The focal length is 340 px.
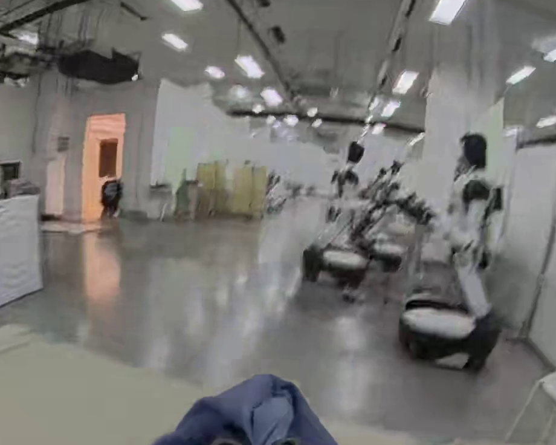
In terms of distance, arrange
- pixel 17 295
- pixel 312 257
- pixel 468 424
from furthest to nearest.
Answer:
1. pixel 312 257
2. pixel 17 295
3. pixel 468 424

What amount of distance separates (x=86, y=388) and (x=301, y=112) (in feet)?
26.257

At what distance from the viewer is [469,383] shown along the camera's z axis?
1.826 meters

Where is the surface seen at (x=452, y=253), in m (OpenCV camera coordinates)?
(1.188, 0.174, 2.138)

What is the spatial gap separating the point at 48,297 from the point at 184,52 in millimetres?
6602

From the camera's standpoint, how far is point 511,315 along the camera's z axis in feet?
9.307

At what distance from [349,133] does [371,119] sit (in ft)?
2.087

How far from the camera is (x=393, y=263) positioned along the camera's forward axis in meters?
4.499

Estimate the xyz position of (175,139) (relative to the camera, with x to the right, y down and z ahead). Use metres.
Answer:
(-2.236, -1.897, 7.326)

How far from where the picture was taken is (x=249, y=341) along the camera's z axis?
2.254m

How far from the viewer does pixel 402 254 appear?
453.5 centimetres

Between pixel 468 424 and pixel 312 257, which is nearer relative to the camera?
pixel 468 424

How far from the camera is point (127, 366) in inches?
36.83

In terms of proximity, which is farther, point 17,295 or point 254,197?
point 254,197

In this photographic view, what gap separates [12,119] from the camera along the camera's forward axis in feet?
19.277

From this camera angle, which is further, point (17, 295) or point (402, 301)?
point (402, 301)

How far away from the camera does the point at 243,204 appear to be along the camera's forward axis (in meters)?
7.886

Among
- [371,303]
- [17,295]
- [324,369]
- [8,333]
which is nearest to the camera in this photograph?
[8,333]

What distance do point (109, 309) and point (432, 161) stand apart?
508.0cm

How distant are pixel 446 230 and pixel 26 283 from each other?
3236mm

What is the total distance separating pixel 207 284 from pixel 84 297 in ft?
4.122

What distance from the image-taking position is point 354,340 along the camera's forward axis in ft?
7.904

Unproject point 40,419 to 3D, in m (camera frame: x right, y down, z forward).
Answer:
(-0.592, 0.462, 0.610)
